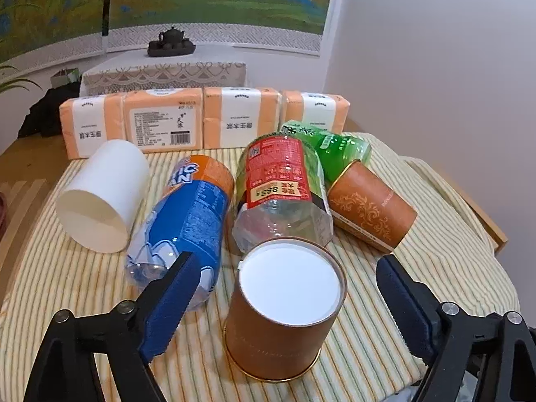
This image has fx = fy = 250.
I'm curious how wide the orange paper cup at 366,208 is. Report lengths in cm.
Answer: 6.0 cm.
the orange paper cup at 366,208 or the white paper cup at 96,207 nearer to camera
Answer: The white paper cup.
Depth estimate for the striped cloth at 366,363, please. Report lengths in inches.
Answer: 6.0 in.
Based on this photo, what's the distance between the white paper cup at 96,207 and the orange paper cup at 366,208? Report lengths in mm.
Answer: 237 mm.
